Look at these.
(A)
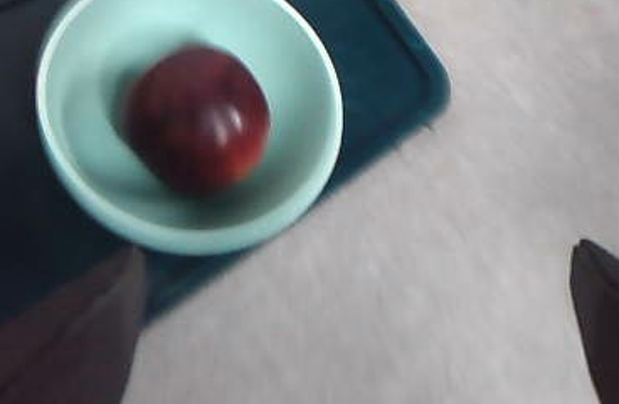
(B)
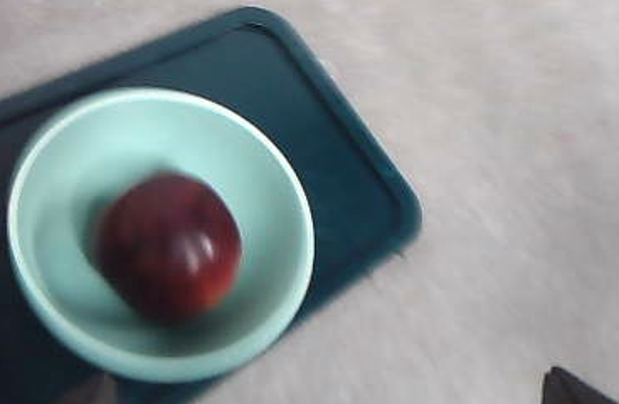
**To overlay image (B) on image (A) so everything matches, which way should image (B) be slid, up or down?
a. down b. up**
b

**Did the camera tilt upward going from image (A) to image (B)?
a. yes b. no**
a

